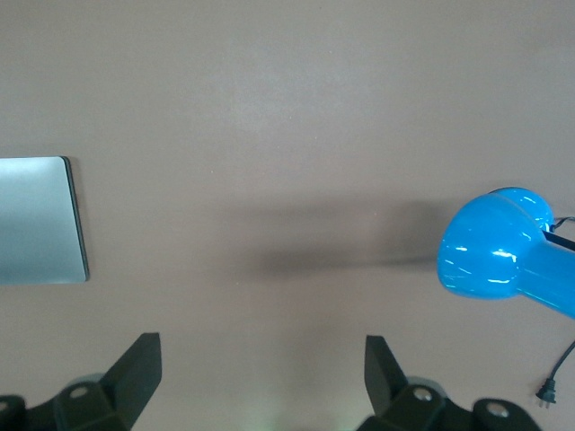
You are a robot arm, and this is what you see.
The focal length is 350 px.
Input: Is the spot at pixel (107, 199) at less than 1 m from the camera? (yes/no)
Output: Yes
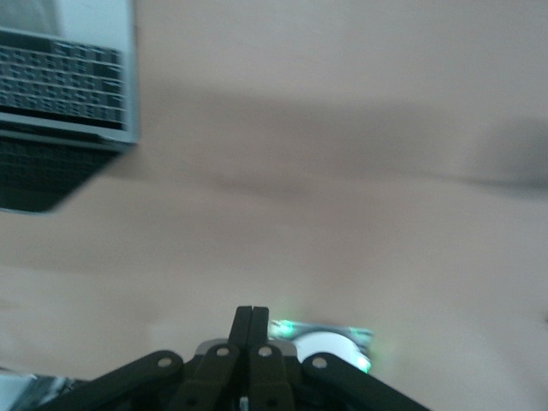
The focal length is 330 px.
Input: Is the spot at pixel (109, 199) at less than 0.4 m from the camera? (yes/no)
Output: No
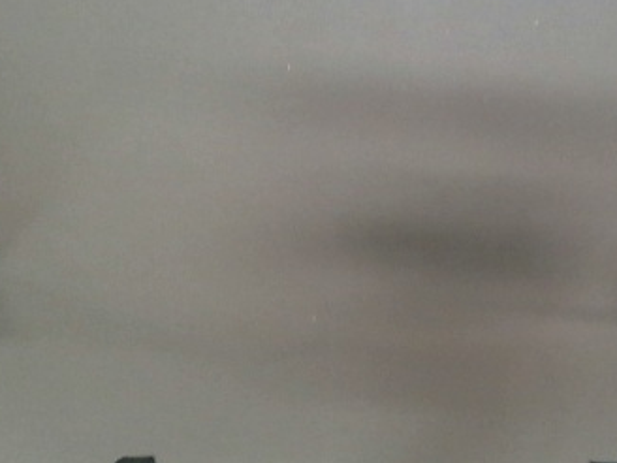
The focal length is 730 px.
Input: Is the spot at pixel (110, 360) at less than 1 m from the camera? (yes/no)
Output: Yes
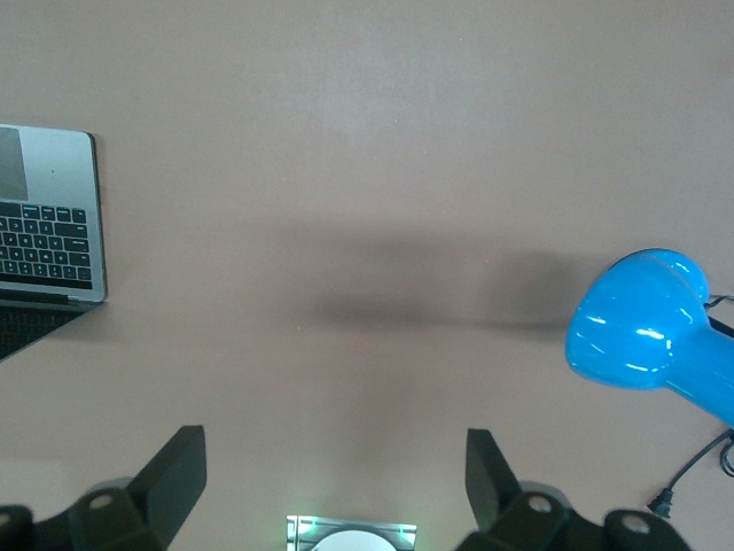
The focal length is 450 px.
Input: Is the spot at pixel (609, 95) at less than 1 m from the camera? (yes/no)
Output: Yes
